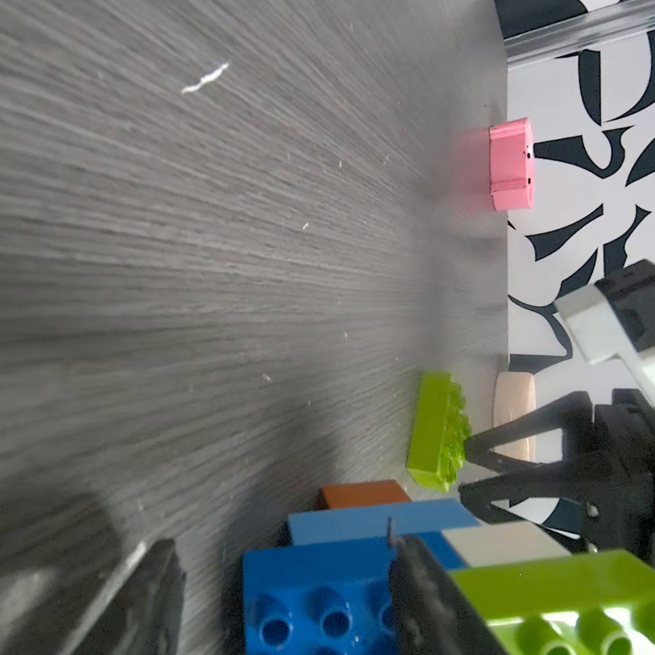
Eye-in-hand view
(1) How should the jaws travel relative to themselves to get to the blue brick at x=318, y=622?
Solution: The fingertips need to go 0.010 m right, 0.028 m down and 0.005 m forward.
